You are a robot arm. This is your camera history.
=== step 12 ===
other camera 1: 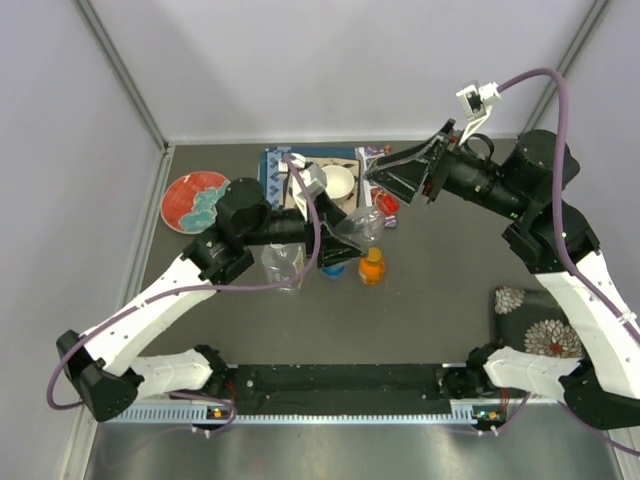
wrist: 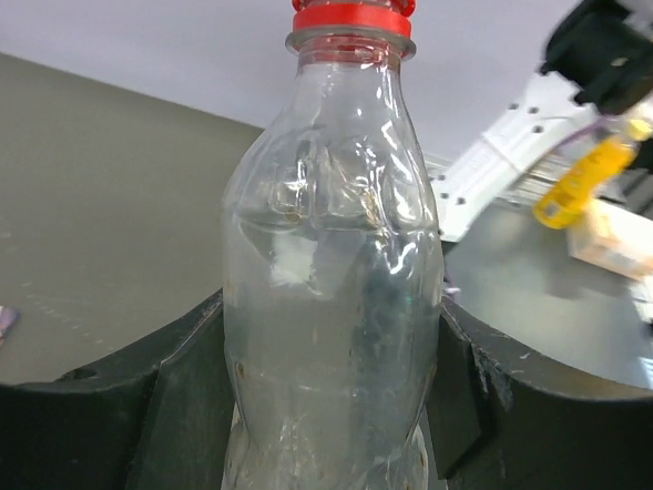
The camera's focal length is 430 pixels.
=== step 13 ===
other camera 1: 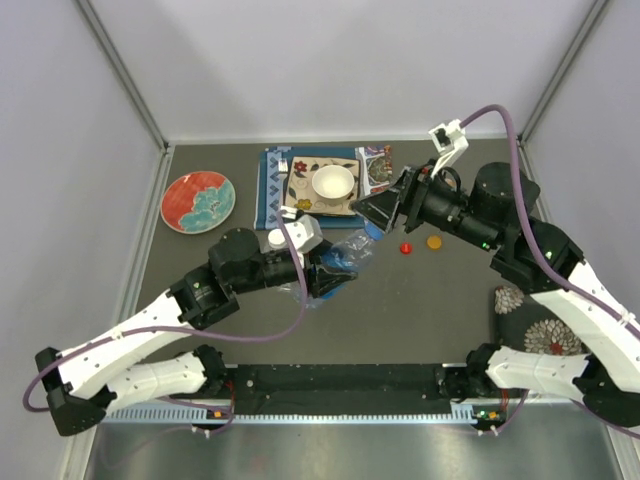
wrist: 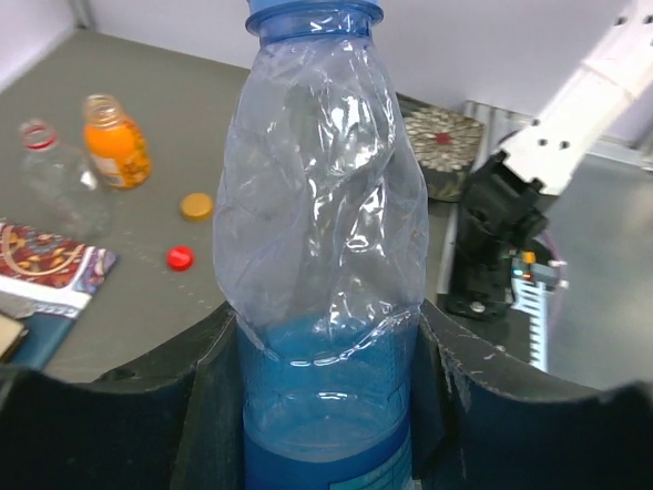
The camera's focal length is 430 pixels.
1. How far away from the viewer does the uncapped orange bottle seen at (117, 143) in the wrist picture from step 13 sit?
51.4 centimetres
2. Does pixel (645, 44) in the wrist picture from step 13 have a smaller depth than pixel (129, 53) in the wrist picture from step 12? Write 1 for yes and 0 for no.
1
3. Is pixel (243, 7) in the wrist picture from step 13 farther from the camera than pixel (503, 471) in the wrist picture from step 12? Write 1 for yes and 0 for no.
1
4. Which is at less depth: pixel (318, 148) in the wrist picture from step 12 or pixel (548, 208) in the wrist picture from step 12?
Pixel (318, 148) in the wrist picture from step 12
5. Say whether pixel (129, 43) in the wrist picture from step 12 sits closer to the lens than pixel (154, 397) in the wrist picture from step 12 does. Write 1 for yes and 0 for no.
0
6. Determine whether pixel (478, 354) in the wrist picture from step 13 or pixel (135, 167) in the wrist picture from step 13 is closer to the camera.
Pixel (478, 354) in the wrist picture from step 13
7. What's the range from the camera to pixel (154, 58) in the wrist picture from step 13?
74.3 centimetres
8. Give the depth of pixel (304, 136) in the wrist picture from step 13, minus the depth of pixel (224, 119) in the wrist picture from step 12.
-64.0 centimetres
